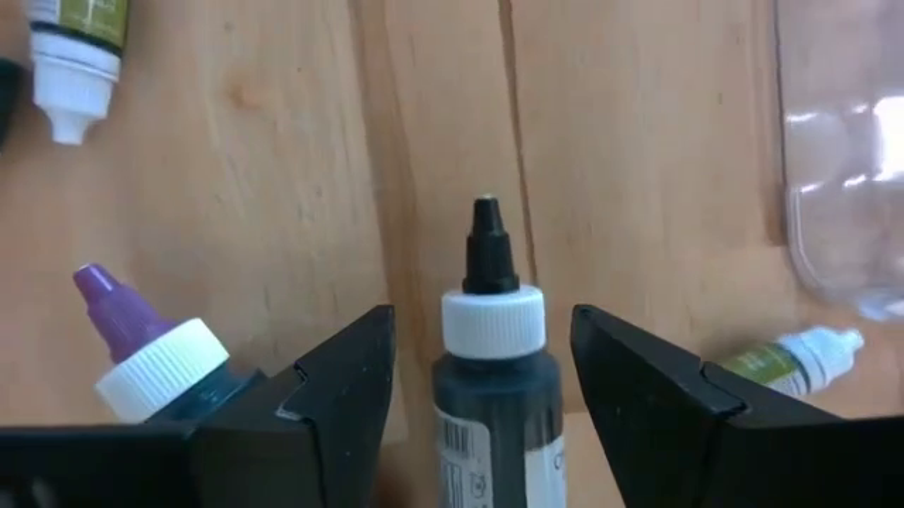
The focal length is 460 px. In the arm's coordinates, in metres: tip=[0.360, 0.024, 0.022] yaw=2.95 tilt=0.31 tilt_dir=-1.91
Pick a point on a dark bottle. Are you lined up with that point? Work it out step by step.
Dark bottle: pixel (497, 385)
Spot straight below the gripper: (495, 331)
Offset right in the picture ≈ 0.000 m
Offset up in the picture ≈ -0.009 m
Picture right, in the arm's axes = (cos(yaw), sin(yaw)) = (cos(2.95), sin(2.95)) = (-0.982, 0.190)
Picture up, in the arm's axes = (-sin(yaw), cos(yaw)) = (-0.190, -0.982)
Move = offset right × picture right + offset up × picture up = 0.000 × (-0.982, 0.190) + (-0.009) × (-0.190, -0.982) = (0.002, 0.009) m
Goal = tip + move = (0.360, 0.024) + (0.002, 0.009) = (0.362, 0.033) m
Distance to move = √(0.002² + 0.009²) = 0.009 m
Lined up (within 0.02 m)? 0.009 < 0.02, so yes
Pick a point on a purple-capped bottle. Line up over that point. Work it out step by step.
Purple-capped bottle: pixel (171, 381)
Spot straight below the gripper: (495, 331)
Offset right in the picture ≈ -0.074 m
Offset up in the picture ≈ -0.011 m
Picture right, in the arm's axes = (cos(yaw), sin(yaw)) = (cos(2.95), sin(2.95)) = (-0.982, 0.190)
Picture up, in the arm's axes = (-sin(yaw), cos(yaw)) = (-0.190, -0.982)
Move = offset right × picture right + offset up × picture up = -0.074 × (-0.982, 0.190) + (-0.011) × (-0.190, -0.982) = (0.075, -0.003) m
Goal = tip + move = (0.360, 0.024) + (0.075, -0.003) = (0.435, 0.021) m
Distance to move = √(0.075² + (-0.003)²) = 0.075 m
Lined up already (within 0.02 m)? 0.075 ≥ 0.02, so no
